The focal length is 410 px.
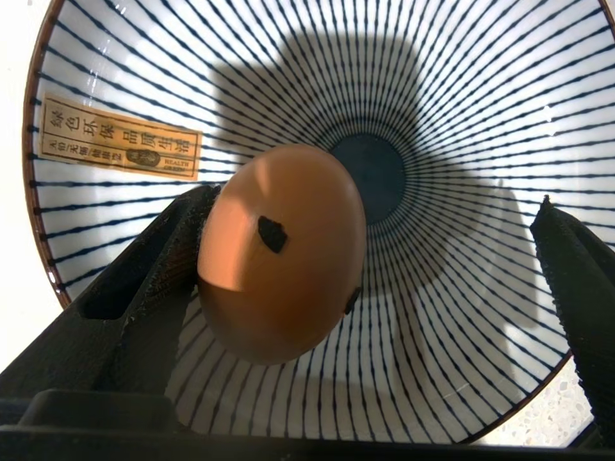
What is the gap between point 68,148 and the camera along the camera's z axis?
0.10 meters

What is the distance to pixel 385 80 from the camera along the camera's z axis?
134mm

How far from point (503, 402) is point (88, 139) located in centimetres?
14.6

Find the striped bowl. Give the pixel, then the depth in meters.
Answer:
(501, 97), 0.136 meters

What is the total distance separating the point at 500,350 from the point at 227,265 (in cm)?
10.4

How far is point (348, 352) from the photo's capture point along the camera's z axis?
138 mm

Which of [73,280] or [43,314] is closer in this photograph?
[73,280]

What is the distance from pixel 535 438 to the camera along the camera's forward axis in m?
0.17

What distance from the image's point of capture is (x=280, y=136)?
0.429 ft

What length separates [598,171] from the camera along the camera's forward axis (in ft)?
0.44

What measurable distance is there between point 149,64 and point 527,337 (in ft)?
0.48

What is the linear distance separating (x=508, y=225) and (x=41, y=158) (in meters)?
0.14

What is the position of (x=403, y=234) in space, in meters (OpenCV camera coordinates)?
(0.034, 0.001, 0.143)

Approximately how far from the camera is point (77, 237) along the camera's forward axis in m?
0.11

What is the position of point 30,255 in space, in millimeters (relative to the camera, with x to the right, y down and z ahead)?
(-79, 7, 123)

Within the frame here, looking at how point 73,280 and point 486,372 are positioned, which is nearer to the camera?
point 73,280

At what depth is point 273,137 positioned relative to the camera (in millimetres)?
130

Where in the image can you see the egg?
(281, 254)

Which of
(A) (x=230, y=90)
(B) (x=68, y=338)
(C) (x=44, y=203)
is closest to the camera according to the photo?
(B) (x=68, y=338)
